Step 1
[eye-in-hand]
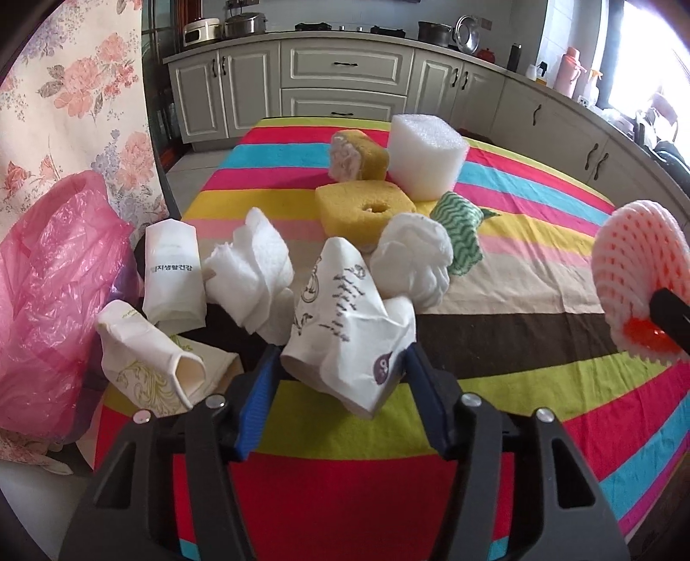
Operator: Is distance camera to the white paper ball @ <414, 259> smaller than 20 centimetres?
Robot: yep
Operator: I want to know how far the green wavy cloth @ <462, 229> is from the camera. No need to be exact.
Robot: approx. 18 centimetres
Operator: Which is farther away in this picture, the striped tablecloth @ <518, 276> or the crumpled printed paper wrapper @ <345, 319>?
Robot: the striped tablecloth
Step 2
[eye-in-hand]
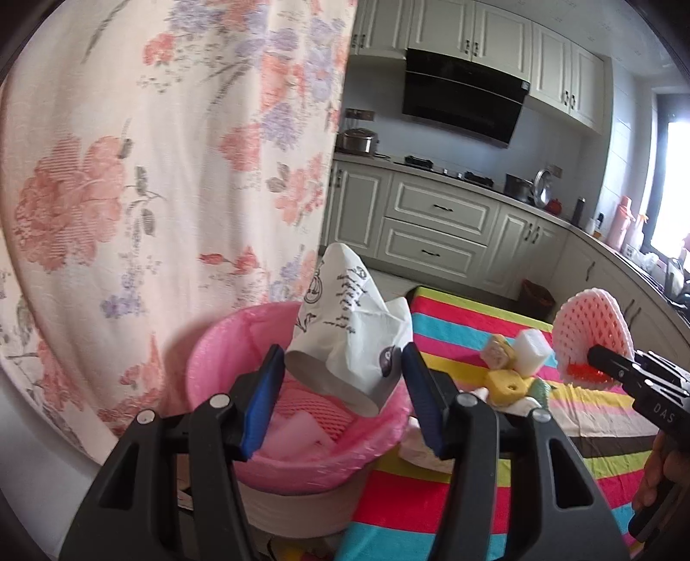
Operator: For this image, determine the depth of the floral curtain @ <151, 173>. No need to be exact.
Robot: approx. 20 centimetres
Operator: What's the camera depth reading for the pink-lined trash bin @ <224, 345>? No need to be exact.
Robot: approx. 31 centimetres
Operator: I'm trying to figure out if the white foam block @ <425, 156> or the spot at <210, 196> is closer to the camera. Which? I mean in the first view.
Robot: the white foam block @ <425, 156>
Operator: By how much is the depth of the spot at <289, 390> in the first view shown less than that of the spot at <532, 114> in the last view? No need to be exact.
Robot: 131 centimetres
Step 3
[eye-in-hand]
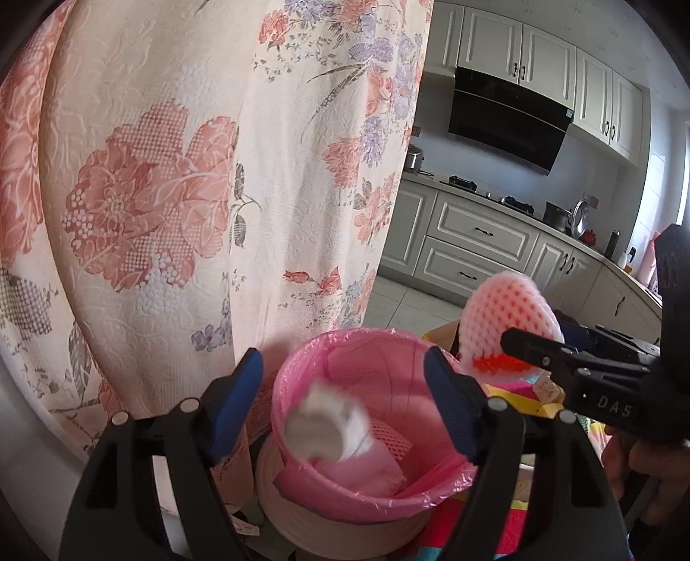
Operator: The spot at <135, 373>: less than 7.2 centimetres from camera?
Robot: nope
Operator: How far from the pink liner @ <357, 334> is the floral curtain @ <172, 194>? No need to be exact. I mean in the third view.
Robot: approx. 28 centimetres
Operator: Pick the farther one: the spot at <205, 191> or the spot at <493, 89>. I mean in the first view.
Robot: the spot at <493, 89>
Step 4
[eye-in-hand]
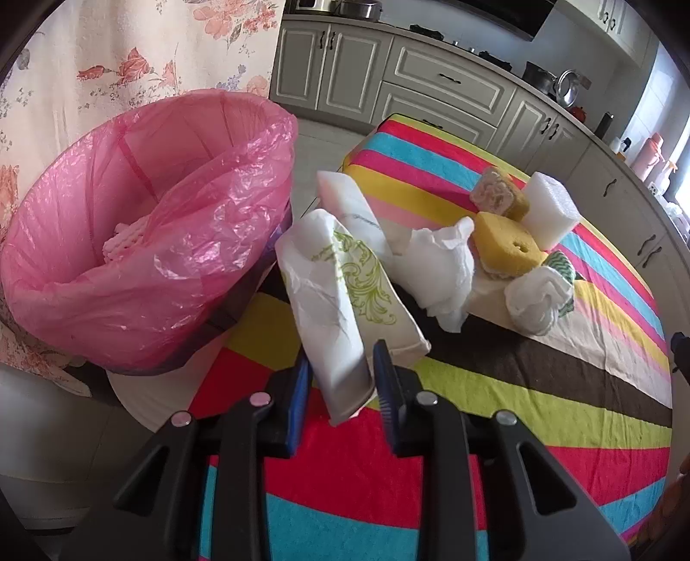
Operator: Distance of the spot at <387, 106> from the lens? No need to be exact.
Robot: approx. 137 centimetres
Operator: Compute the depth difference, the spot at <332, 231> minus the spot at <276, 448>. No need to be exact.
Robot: approx. 6 centimetres
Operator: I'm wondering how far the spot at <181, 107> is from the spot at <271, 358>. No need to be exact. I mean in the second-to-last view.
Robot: approx. 32 centimetres
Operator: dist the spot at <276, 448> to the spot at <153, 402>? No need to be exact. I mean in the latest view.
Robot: approx. 12 centimetres
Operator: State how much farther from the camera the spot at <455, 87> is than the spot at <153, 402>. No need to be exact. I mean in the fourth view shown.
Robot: approx. 98 centimetres
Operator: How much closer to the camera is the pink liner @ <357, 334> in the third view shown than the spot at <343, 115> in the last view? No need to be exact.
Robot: 116 centimetres
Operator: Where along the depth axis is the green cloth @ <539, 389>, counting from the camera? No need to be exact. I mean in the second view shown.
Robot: approx. 32 centimetres
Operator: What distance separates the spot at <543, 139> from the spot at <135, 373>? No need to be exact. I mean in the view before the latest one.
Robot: approx. 232 centimetres
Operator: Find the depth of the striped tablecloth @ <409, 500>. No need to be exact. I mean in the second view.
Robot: approx. 21 centimetres
